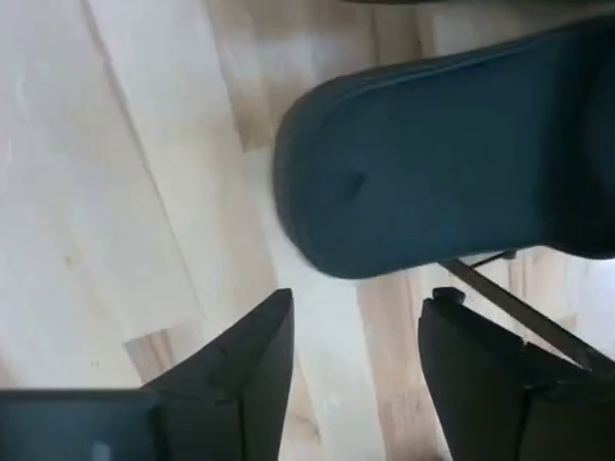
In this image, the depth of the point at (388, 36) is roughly 0.20 meters.
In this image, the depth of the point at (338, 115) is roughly 0.14 meters.
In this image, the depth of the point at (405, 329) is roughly 0.27 meters.
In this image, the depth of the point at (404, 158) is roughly 0.15 meters.
